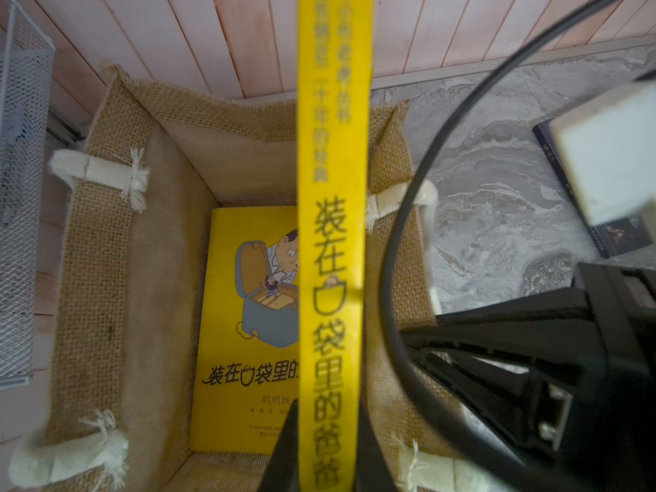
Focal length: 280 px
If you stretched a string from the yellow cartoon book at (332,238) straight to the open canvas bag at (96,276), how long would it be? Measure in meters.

About 0.171 meters.

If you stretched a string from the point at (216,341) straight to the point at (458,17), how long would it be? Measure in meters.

About 0.522 meters.

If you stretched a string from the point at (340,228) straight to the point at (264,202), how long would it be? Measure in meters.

About 0.254 meters.

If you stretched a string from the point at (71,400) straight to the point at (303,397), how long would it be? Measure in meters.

About 0.149 meters.

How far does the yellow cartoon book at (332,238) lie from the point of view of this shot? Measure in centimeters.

Around 5.1 centimeters.

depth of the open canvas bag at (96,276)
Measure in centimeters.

It's about 15.6 centimeters away.

